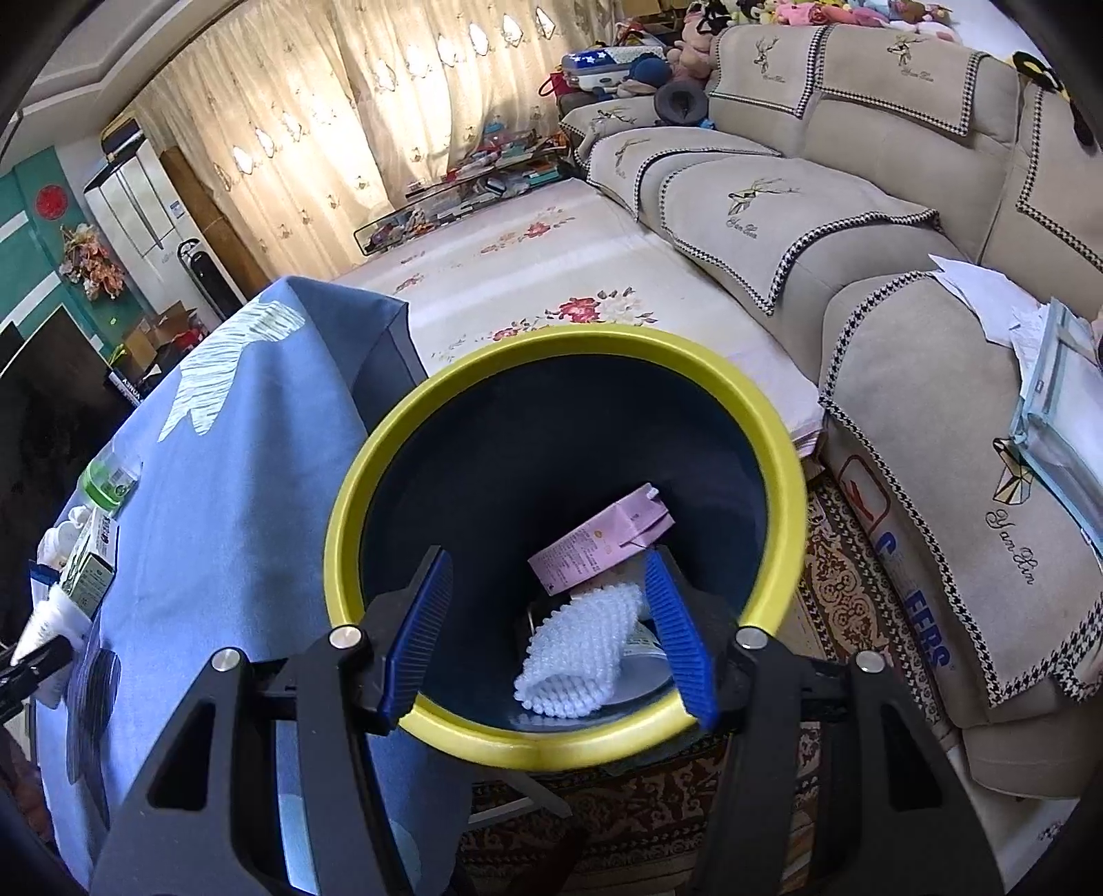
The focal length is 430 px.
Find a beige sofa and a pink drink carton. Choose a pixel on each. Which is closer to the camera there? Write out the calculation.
Beige sofa: pixel (897, 345), depth ≈ 43.1 cm
Pink drink carton: pixel (600, 545), depth ≈ 30.1 cm
Comparison: 30.1 < 43.1
Answer: pink drink carton
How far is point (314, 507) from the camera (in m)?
0.23
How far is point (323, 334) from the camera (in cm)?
35.8
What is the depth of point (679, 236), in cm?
99.9
